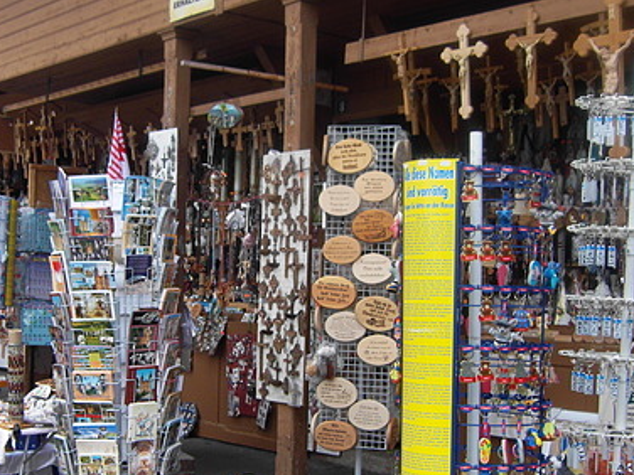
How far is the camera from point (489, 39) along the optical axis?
7.33 meters

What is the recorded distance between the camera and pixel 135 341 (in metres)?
6.91

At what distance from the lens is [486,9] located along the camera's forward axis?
8.63 m

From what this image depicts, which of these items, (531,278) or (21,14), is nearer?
(531,278)

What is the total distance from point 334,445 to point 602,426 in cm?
289

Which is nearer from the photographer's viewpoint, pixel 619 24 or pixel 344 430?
pixel 619 24

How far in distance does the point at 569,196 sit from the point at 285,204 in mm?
2435

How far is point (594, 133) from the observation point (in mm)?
4231

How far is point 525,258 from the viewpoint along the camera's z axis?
411 centimetres

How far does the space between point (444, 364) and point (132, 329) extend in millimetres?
3674

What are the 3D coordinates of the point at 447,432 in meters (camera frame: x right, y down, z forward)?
(0.49, 0.74, 3.71)

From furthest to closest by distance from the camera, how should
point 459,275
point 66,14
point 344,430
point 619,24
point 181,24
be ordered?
point 66,14
point 181,24
point 344,430
point 619,24
point 459,275

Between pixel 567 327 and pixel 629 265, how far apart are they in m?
4.10

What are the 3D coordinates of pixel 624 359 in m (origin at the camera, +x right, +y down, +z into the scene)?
(1.24, 0.50, 4.06)

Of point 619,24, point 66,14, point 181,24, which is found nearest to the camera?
point 619,24

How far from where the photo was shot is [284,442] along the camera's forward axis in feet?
23.9

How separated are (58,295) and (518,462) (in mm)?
4221

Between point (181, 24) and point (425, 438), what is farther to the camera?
point (181, 24)

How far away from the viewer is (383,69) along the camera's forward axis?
9.46 meters

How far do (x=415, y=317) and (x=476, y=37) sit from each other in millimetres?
3112

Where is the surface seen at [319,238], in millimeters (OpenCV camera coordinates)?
(15, 9, 7645)

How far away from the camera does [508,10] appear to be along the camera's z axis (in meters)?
6.20

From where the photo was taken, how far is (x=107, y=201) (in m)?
6.97
